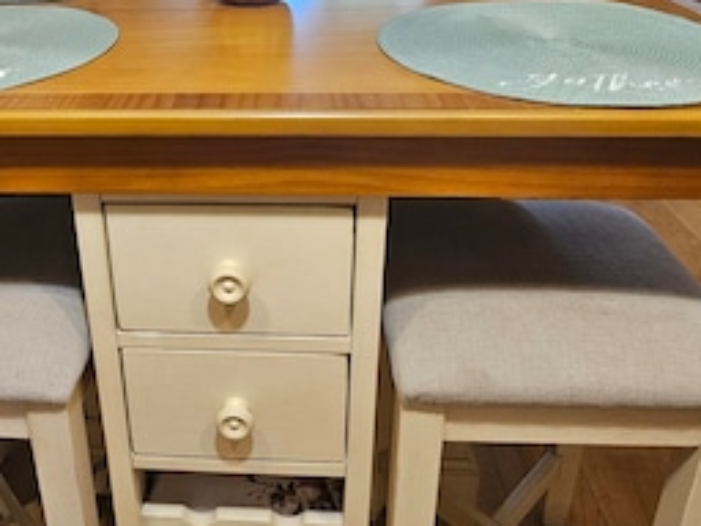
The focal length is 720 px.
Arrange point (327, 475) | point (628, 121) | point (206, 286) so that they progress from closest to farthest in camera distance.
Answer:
1. point (628, 121)
2. point (206, 286)
3. point (327, 475)

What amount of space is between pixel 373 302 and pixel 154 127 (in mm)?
281

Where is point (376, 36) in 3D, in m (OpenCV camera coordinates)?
(0.02, -0.24, 0.74)

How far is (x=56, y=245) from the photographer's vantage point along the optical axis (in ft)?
2.77

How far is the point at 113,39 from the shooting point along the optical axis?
2.33ft

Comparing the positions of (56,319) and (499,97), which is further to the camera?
(56,319)

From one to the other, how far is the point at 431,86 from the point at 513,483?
0.96m

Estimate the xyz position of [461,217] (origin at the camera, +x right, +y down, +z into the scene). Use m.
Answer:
(0.13, -0.06, 0.93)

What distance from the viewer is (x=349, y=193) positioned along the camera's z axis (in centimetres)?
63

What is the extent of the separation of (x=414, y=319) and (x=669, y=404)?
0.78 feet

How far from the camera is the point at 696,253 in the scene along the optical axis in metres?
2.07

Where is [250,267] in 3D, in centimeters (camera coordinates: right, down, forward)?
(-10, 0, 69)

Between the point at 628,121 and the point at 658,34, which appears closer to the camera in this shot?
the point at 628,121

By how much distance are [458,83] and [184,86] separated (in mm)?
238

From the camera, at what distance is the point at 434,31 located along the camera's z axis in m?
0.75

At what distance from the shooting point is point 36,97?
58cm

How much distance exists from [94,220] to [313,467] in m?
0.37

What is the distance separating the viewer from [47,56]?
660 millimetres

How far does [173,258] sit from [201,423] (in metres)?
0.21

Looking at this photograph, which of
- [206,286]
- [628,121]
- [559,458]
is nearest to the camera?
[628,121]

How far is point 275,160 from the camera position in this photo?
613mm

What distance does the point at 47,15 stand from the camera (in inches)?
30.5
